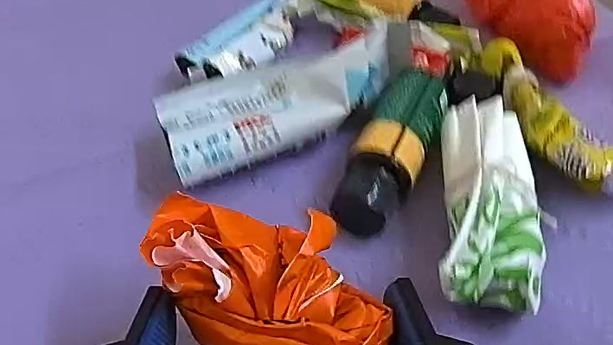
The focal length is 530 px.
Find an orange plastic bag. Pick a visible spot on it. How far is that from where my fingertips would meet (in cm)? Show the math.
Where the fingertips would meet: at (276, 306), depth ~ 13.1 cm
Orange plastic bag: at (292, 341), depth ~ 9.9 cm
Forward = object depth - fingertip depth = 9.9 - 13.1 = -3.2 cm
Right of the fingertips ~ 0.3 cm
Down from the fingertips ~ -0.1 cm
Total distance = sqrt(forward**2 + right**2 + down**2) = sqrt((-3.2)**2 + 0.3**2 + (-0.1)**2) = 3.2 cm
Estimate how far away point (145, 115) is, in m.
0.225
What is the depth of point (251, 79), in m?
0.202
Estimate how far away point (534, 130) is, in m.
0.170
